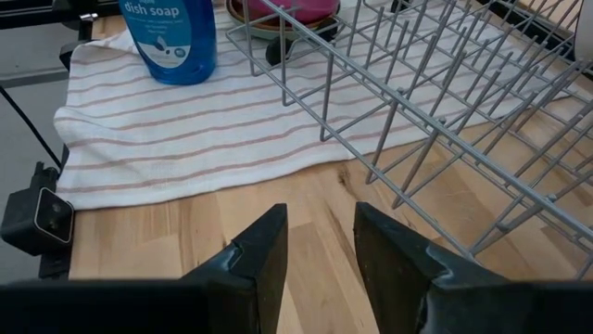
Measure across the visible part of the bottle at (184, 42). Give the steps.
Real size ≈ 9.7 cm
Edge pixels: (134, 42), (215, 42)
Size in the image = 215 - 134 = 81 px
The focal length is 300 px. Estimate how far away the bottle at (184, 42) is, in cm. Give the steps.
Depth = focal length · real size / size in the image = 300 · 9.7 / 81 = 35.9 cm
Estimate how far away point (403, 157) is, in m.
0.345
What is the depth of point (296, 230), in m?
0.298
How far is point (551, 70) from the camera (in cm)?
46.2
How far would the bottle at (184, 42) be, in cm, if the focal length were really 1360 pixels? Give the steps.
Depth = focal length · real size / size in the image = 1360 · 9.7 / 81 = 162.9 cm
